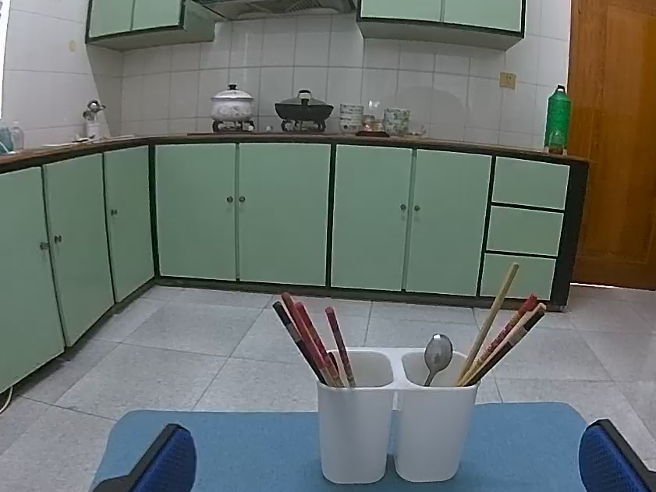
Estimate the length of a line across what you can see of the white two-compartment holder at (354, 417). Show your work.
Actual size ~ 14.3 cm
Edge pixels: (318, 415), (472, 415)
Size in the image = 472 - 318 = 154 px
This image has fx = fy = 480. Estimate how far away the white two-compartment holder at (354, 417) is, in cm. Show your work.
Depth = focal length * actual size / size in the image = 480 * 14.3 / 154 = 44.6 cm
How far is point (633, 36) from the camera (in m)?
2.29
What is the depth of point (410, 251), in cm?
224.6
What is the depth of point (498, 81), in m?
2.44
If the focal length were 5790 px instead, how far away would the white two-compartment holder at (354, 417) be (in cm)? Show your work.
Depth = focal length * actual size / size in the image = 5790 * 14.3 / 154 = 537.6 cm
